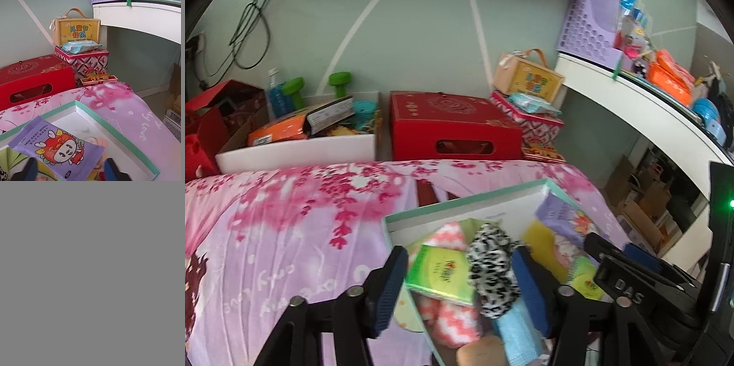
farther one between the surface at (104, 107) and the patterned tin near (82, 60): patterned tin near (82, 60)
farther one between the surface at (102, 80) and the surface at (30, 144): surface at (102, 80)
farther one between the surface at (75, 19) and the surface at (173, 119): surface at (75, 19)
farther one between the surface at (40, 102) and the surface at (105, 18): surface at (105, 18)
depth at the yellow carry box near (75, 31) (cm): 59.2
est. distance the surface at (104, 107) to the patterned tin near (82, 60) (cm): 28.9
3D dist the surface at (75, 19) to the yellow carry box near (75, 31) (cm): 6.4
